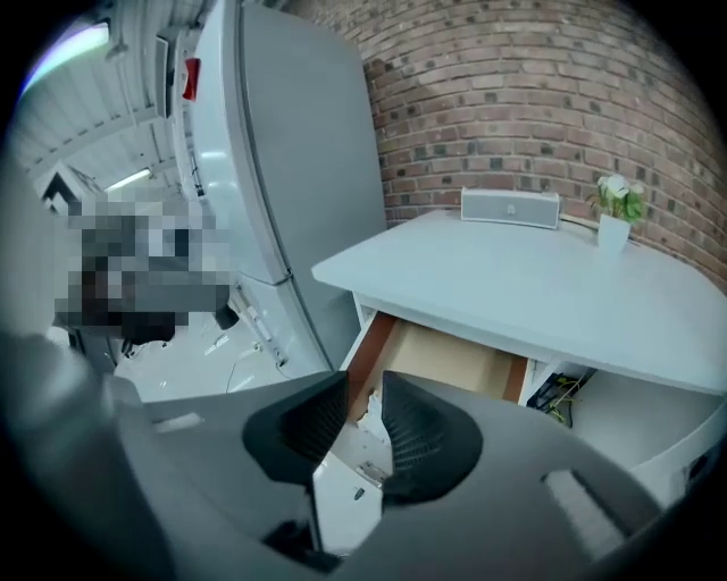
> Please report the distance between the lens and point (x=287, y=153). Answer in centimetres.
31.9 cm
> how far away is point (x=306, y=331) from the camera in this shot
Answer in centimetres.
46.6 cm
> Range to point (x=422, y=161)? Answer in centimetres.
55.3 cm
> What depth would a depth sensor at the camera report for point (x=494, y=363)? Answer in centimetres.
27.7 cm
> How far do you reckon point (x=494, y=363) is from point (x=495, y=329)? Answer in centimetres.
24.7 cm
> Find the distance between point (x=493, y=211) and the camera. Answer in centimetres.
34.2 cm
> What distance is point (x=495, y=329) from the camera at? Answer in centimetres.
11.6 cm
> Work out how far point (x=456, y=150) is from the camera's viewpoint. Answer in centimetres.
46.3 cm
